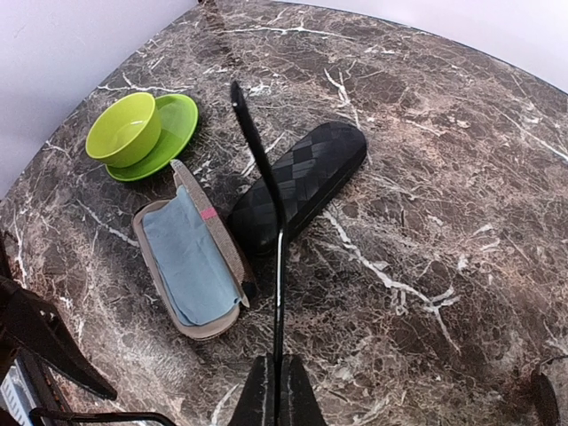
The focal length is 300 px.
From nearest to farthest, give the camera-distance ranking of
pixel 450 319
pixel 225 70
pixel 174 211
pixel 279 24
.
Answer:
pixel 450 319 → pixel 174 211 → pixel 225 70 → pixel 279 24

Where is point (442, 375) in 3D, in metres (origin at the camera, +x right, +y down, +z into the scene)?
(0.132, 0.129, 0.193)

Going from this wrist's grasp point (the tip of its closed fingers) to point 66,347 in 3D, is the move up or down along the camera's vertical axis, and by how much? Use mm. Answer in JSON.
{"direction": "down", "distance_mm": 28}

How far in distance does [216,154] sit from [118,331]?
9.02 inches

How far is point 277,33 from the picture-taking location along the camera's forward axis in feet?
1.480

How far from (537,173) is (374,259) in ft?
0.698

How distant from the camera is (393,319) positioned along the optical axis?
0.225 meters

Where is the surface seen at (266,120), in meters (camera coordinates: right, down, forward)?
(-0.011, -0.113, 0.357)

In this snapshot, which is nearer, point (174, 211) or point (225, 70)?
point (174, 211)

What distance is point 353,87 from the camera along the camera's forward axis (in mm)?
350

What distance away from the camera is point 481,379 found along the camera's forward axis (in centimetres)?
18.2

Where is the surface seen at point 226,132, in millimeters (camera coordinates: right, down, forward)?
(-60, -100, 364)

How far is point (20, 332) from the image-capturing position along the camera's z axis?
0.109 metres

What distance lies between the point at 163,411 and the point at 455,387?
0.836 ft

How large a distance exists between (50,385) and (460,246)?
47.9 cm

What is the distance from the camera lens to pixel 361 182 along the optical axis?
28.8 cm

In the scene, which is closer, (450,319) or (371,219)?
(450,319)

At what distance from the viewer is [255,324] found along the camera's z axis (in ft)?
0.823

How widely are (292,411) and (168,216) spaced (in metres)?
0.272

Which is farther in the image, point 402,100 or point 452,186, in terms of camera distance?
point 402,100

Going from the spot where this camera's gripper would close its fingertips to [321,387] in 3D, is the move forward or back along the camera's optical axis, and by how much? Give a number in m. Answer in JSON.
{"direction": "forward", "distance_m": 0.121}

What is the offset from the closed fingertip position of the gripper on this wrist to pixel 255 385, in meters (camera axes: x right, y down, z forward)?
(-0.006, -0.006, -0.020)

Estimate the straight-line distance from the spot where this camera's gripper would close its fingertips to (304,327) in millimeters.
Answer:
155

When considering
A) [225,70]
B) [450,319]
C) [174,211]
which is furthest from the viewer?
[225,70]

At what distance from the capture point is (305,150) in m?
0.278

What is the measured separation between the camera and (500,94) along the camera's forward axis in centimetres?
29.6

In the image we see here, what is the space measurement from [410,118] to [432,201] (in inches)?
4.24
